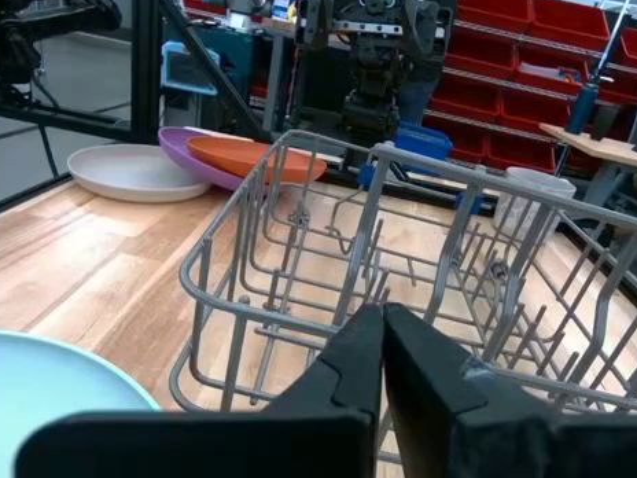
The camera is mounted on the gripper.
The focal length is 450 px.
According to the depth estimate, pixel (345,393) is 0.06 m from the camera.
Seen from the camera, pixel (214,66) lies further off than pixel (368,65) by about 0.14 m.
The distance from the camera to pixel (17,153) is 2.89 m.
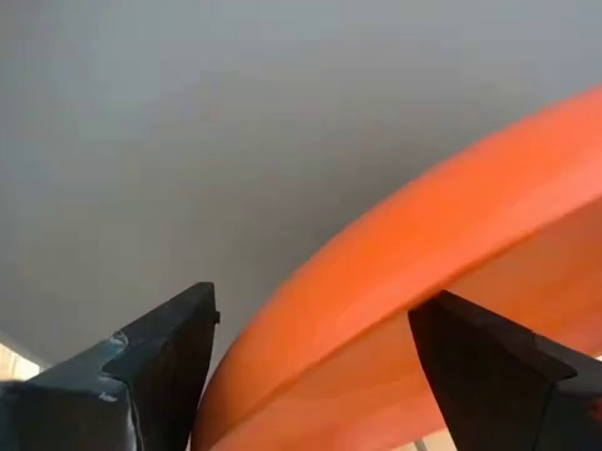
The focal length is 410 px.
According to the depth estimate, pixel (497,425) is 0.07 m from the camera.
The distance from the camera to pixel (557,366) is 0.06 m.
